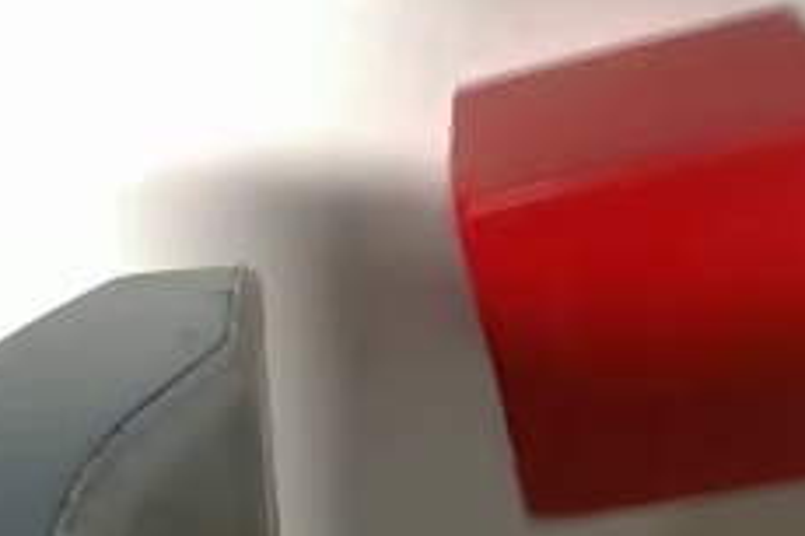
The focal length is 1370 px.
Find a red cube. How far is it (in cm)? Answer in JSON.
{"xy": [670, 197], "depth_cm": 13.5}
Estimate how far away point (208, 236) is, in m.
0.183
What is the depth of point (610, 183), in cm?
13.5
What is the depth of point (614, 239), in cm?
13.7
